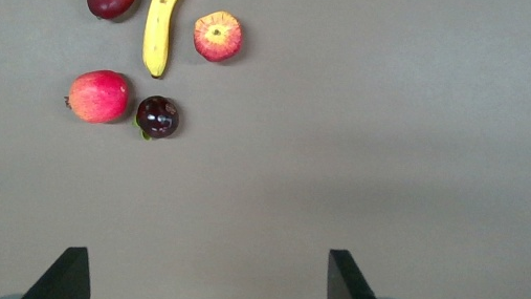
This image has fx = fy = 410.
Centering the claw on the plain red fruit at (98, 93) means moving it 0.172 meters to the left and 0.059 meters up.
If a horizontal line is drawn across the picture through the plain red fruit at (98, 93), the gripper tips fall below it.
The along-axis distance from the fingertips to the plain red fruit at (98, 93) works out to 0.390 meters.
